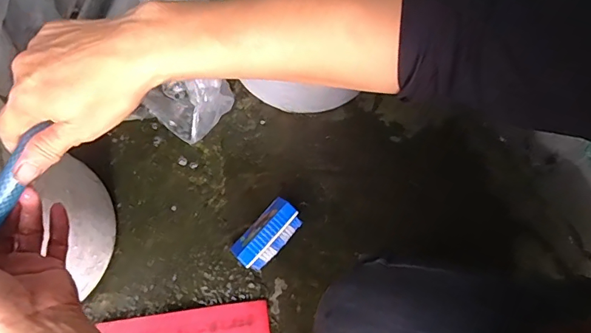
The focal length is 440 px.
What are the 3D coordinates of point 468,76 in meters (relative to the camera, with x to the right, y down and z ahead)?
(0.108, -0.056, 0.274)

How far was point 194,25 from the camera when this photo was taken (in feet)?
0.853

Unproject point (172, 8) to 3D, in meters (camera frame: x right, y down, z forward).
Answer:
(-0.074, -0.095, 0.264)

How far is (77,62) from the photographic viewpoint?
0.258m

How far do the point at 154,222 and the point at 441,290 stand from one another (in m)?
0.471

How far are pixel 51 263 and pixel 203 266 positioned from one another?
1.188ft

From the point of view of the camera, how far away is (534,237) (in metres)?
0.714

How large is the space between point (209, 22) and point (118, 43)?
5.4 cm

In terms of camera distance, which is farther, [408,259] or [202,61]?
[408,259]

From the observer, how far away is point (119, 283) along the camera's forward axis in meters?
0.659

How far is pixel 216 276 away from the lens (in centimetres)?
66.7

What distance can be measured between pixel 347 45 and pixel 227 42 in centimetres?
7.1

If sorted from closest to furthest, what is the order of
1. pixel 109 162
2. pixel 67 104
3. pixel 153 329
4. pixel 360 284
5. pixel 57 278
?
pixel 67 104, pixel 57 278, pixel 360 284, pixel 153 329, pixel 109 162

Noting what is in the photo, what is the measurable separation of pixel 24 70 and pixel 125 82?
6.1 centimetres

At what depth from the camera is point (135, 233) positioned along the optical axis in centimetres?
68.0

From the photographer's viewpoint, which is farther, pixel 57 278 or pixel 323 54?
pixel 57 278

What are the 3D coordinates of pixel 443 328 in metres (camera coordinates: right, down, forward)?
(0.111, 0.121, 0.328)

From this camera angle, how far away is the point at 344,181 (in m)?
0.715

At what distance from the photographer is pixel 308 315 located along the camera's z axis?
668 mm

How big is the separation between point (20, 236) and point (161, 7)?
20.0 cm

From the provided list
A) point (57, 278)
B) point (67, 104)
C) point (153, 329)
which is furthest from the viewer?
point (153, 329)

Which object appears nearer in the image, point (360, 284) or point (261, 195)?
point (360, 284)

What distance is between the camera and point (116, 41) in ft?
0.844
